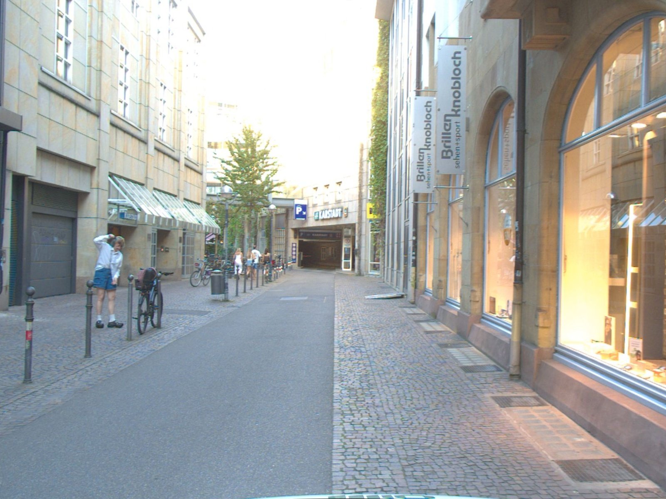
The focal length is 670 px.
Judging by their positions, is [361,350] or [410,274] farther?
[410,274]

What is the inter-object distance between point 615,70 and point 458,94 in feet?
14.8

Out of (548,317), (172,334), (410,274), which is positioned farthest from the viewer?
(410,274)

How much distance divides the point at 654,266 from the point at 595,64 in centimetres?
203

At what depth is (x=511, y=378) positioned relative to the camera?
790cm

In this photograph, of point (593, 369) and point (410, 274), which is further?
point (410, 274)

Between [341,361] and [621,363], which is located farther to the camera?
[341,361]

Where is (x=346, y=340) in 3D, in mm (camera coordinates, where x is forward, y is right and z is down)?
(11580, 230, 1492)

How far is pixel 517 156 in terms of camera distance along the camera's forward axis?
924 centimetres

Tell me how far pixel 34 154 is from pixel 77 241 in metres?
5.09

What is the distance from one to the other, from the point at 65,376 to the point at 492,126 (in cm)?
720

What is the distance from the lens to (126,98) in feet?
81.7

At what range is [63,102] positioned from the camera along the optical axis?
1875 centimetres

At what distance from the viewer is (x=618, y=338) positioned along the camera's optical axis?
21.8 ft

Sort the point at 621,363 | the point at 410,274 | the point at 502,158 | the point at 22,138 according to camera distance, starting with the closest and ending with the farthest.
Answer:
the point at 621,363, the point at 502,158, the point at 22,138, the point at 410,274

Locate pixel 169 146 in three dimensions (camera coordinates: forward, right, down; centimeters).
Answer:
(3048, -740, -442)

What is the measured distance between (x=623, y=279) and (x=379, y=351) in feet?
13.1

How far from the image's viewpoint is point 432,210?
18849 mm

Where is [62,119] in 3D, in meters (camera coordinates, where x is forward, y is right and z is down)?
(18.74, -7.48, -3.45)

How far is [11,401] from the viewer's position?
6963mm

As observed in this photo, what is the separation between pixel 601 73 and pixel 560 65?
2.12 ft

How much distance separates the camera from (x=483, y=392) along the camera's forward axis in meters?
7.30

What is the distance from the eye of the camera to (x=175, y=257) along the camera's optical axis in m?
32.0
